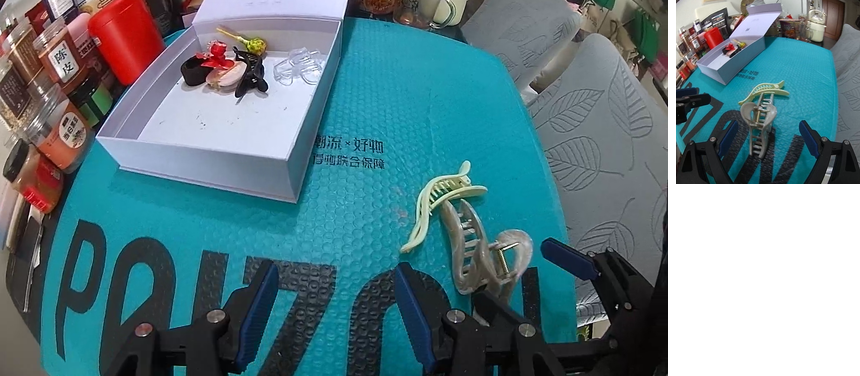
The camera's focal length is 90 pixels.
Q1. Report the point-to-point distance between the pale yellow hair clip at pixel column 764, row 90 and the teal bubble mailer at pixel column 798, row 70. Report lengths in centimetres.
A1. roughly 11.8 cm

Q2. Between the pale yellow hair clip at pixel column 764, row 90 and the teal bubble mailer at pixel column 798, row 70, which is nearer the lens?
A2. Pretty sure it's the pale yellow hair clip.

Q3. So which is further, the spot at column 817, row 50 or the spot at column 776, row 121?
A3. The farther one is the spot at column 817, row 50.

